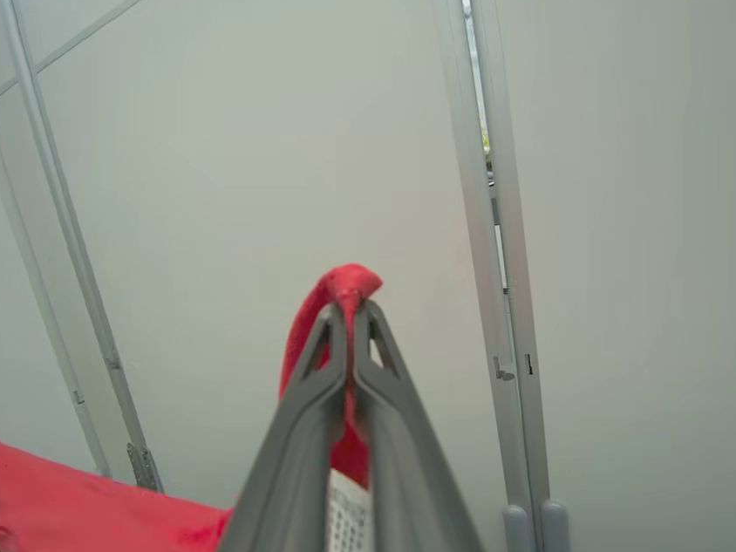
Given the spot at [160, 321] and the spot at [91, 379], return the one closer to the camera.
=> The spot at [160, 321].
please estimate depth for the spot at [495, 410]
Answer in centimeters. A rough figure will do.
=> 64cm.
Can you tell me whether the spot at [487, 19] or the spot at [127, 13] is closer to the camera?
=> The spot at [487, 19].
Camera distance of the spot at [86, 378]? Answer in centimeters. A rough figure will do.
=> 98cm.
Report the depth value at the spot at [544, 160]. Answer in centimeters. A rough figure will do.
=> 53cm.
